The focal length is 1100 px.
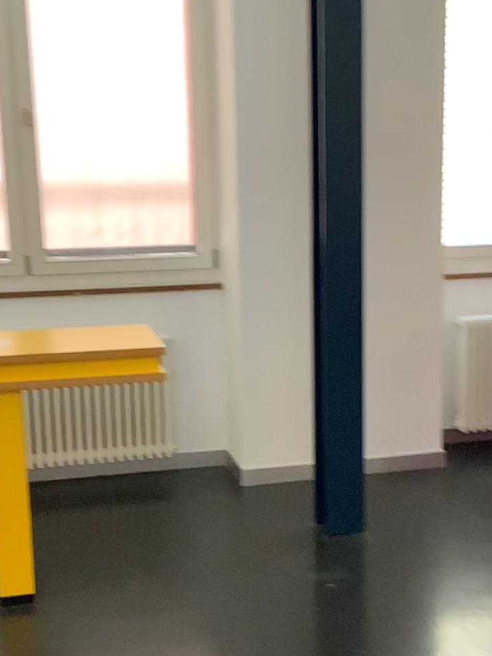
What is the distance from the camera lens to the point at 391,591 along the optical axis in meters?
3.83

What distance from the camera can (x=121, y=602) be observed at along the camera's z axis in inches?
150

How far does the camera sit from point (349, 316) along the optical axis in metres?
4.30

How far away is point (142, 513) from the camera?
15.5 feet

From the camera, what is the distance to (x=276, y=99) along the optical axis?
489 centimetres

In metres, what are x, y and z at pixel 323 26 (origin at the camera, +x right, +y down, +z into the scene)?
(0.29, -1.13, 4.19)

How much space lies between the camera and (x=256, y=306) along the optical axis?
501cm

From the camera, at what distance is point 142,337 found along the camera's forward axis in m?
3.92

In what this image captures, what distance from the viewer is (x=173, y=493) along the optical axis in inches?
196

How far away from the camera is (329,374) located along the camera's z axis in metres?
4.36
